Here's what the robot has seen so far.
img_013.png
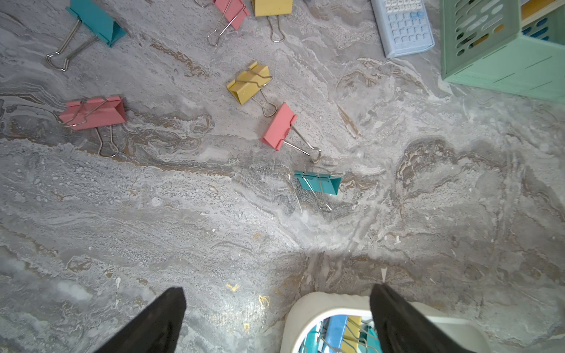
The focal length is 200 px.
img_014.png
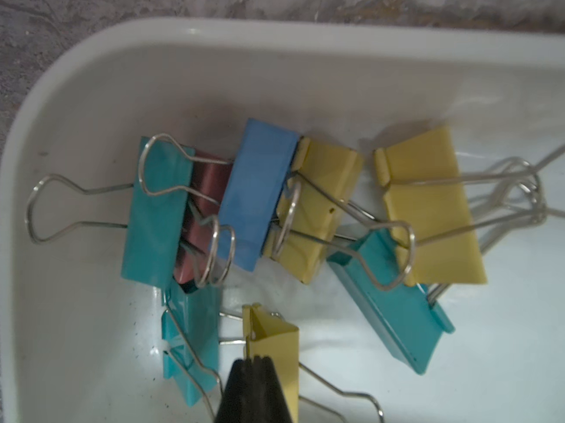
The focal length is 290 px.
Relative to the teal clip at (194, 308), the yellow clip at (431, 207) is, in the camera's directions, 3.5 inches to the right, 1.6 inches up and 0.7 inches back.
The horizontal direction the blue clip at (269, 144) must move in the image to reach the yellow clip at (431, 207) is right.
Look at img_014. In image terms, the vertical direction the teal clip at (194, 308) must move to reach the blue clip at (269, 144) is up.
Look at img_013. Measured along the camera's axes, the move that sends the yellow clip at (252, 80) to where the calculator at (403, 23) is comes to 8.3 inches to the right, 4.0 inches up and 2.1 inches forward.
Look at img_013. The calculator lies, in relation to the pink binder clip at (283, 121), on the right side of it in the image.
